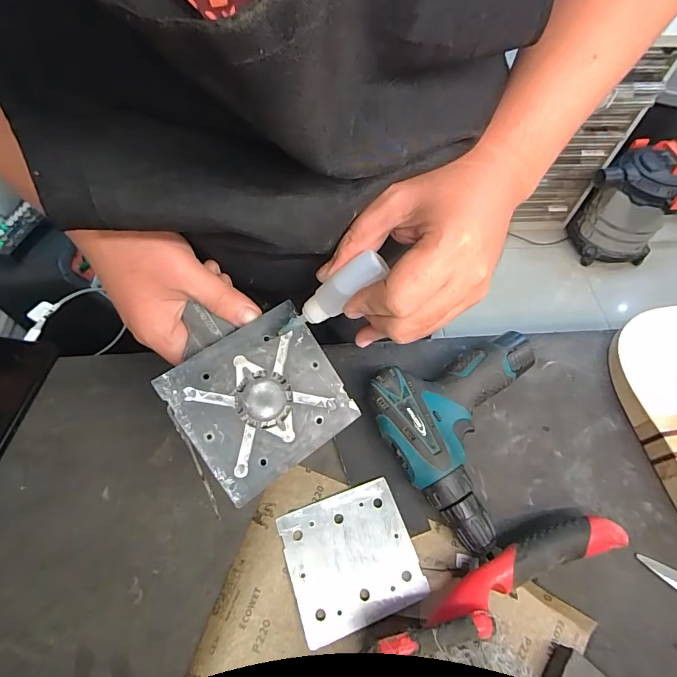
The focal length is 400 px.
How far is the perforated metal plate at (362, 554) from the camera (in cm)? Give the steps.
Endpoints: (319, 500), (369, 626)
True size ≈ 12.3 cm
Size in pixels = √((369 - 319)² + (626 - 500)²) = 136 px
Depth = focal length · true size / size in pixels = 400 · 12.3 / 136 = 36.2 cm
